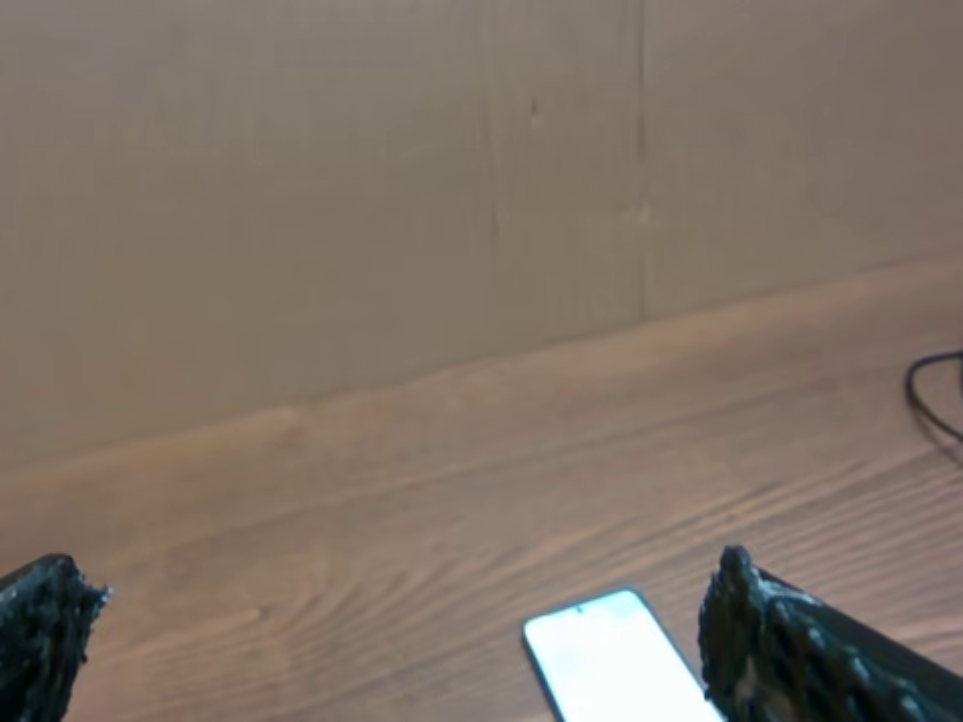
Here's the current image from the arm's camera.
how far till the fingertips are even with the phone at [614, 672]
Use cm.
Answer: 17.0 cm
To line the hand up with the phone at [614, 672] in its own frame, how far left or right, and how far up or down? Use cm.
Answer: 11.3 cm to the right / 23.2 cm down
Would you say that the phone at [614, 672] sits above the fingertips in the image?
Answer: no
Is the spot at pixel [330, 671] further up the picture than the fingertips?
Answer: no
